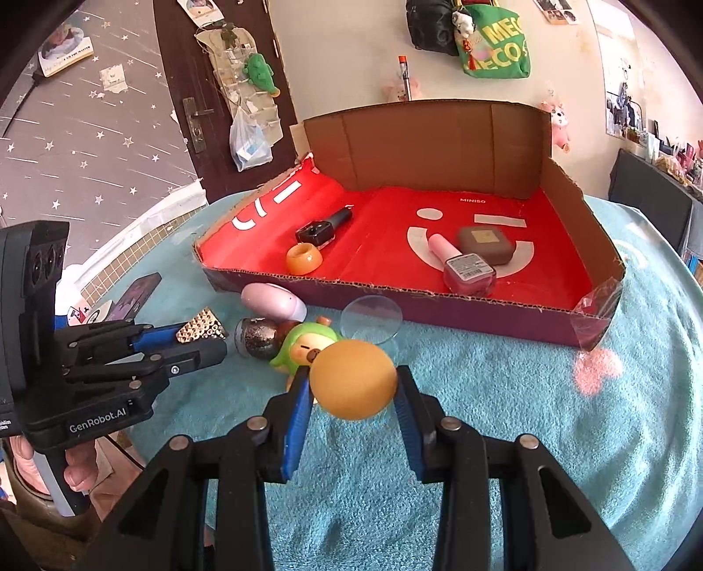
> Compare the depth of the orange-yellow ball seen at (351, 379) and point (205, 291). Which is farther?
Point (205, 291)
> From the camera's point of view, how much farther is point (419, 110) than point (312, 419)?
128 mm
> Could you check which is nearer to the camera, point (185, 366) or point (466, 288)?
Point (185, 366)
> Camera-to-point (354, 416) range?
102 mm
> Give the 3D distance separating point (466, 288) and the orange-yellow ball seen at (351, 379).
121 mm
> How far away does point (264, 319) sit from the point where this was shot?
192 mm
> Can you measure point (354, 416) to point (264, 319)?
117 mm
